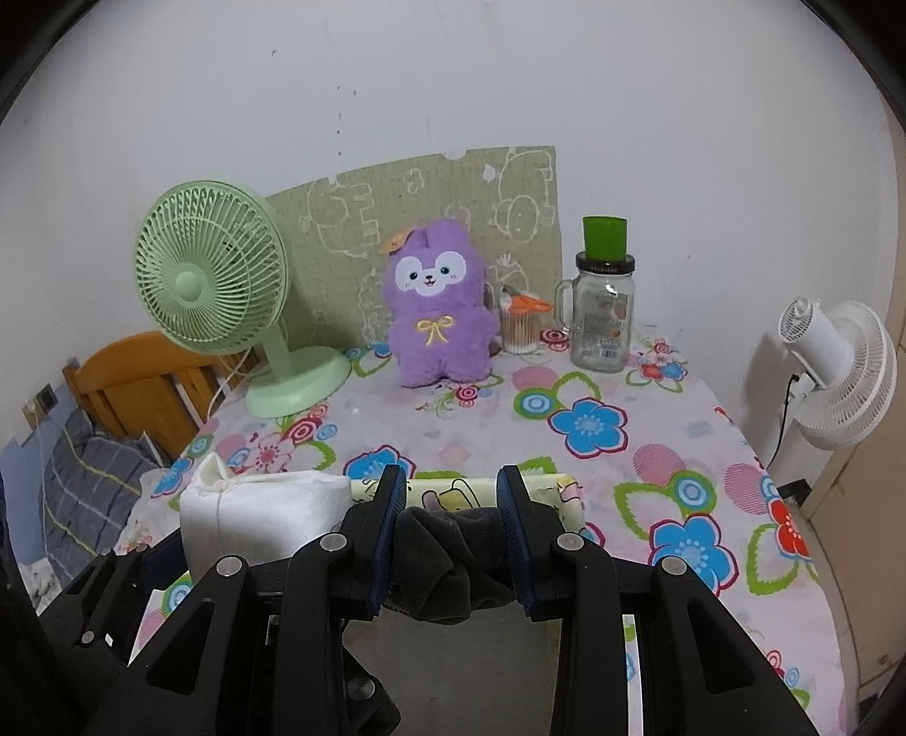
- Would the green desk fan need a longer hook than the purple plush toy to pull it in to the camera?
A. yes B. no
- B
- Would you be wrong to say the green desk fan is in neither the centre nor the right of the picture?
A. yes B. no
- B
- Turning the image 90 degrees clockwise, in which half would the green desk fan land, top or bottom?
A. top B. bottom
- A
